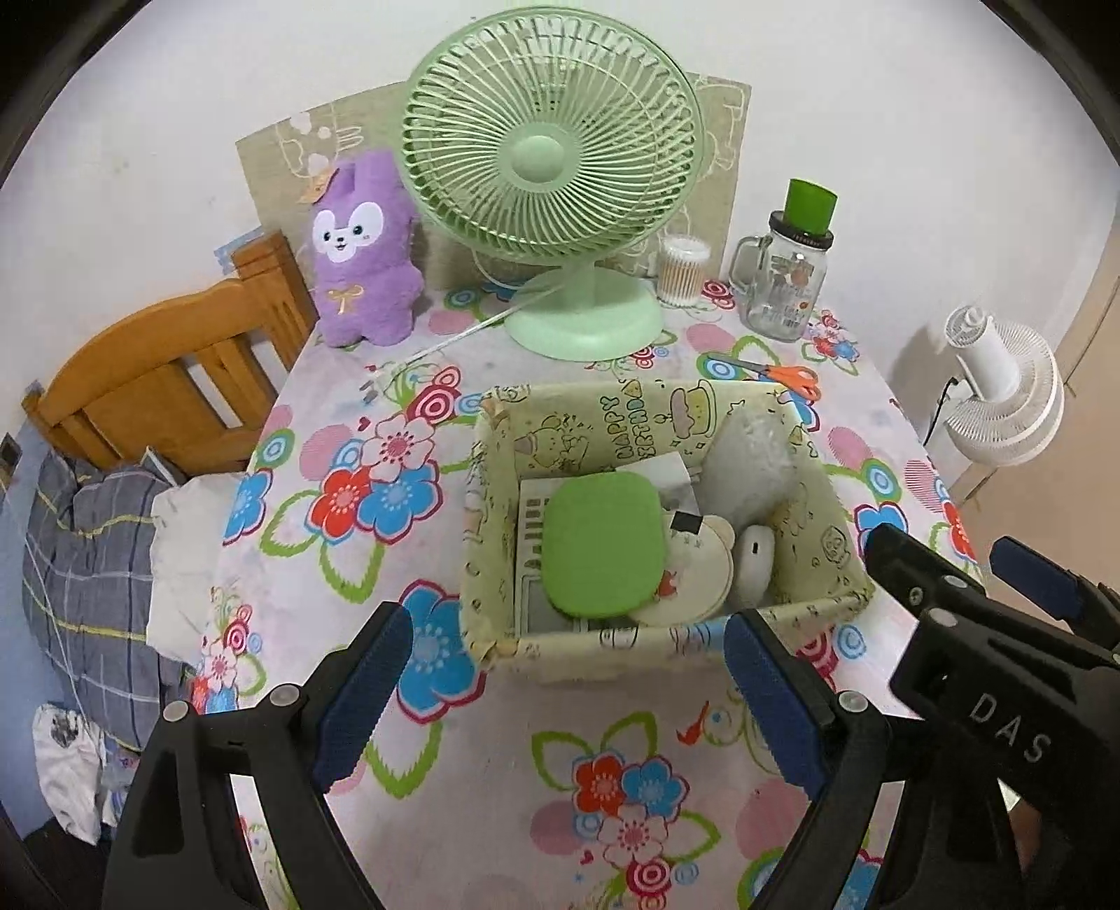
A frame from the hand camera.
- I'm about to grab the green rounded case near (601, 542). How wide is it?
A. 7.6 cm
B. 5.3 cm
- A.
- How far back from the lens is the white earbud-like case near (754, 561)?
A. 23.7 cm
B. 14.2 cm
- A.
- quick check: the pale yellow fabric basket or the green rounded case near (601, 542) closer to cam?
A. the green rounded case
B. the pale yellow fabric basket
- B.
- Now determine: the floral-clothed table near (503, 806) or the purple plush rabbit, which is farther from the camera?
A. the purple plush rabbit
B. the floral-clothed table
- A.
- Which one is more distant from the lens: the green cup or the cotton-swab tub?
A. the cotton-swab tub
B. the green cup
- A.
